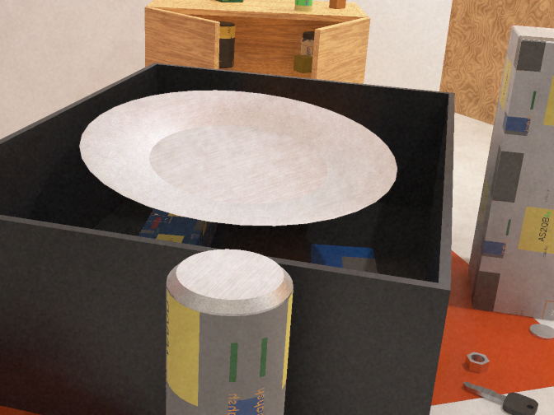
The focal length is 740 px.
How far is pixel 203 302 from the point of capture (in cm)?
28.7

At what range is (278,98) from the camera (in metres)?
0.65

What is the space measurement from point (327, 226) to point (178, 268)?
38.5cm

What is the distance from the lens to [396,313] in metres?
0.34

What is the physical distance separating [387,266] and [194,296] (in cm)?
34.8

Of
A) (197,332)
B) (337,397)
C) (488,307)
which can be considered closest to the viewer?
(197,332)

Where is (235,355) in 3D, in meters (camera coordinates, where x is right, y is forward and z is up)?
(-0.016, 0.292, -0.059)

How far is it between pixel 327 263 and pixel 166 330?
316 millimetres

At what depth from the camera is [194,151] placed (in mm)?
566

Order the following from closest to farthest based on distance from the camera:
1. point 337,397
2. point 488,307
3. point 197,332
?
point 197,332 → point 337,397 → point 488,307

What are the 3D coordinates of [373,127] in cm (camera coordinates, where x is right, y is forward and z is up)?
(9.3, 72.0, 7.8)

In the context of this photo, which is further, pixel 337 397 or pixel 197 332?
pixel 337 397

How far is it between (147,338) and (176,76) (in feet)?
1.37

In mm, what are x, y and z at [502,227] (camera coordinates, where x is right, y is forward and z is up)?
(161, 535, -14)

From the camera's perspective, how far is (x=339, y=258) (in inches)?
24.42

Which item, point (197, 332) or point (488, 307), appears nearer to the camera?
point (197, 332)

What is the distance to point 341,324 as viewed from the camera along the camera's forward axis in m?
0.35

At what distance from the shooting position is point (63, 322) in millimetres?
391

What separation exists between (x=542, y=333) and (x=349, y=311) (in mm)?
244

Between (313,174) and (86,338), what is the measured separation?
227 mm

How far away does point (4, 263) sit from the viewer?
1.263 feet

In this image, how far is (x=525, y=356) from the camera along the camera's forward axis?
508 mm
